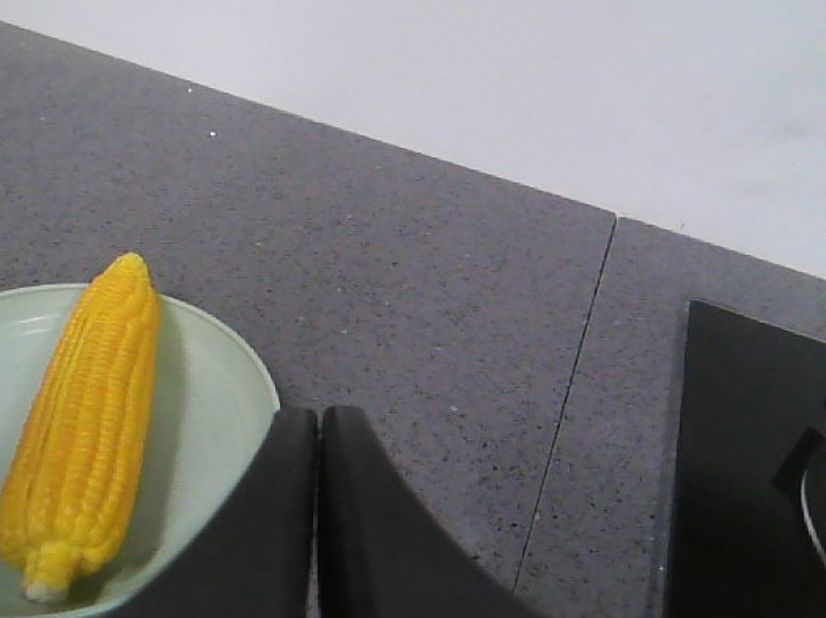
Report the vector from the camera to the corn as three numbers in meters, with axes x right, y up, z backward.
(-0.096, -0.084, -0.291)
